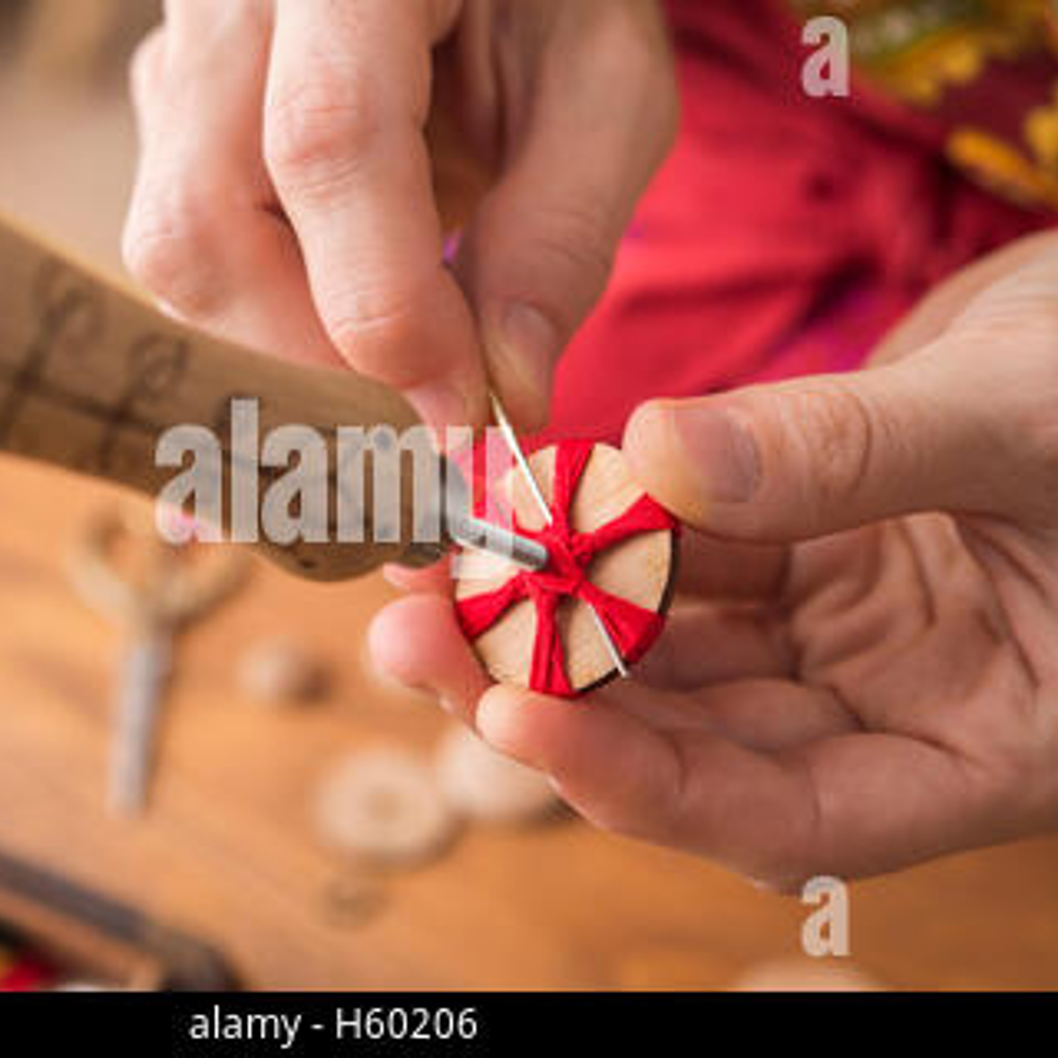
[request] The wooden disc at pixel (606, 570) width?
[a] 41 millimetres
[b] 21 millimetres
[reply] a
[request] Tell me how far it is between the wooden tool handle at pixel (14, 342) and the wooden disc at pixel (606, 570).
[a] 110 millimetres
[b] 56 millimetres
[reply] a
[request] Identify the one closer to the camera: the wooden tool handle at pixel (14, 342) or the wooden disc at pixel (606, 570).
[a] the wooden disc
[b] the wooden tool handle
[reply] b
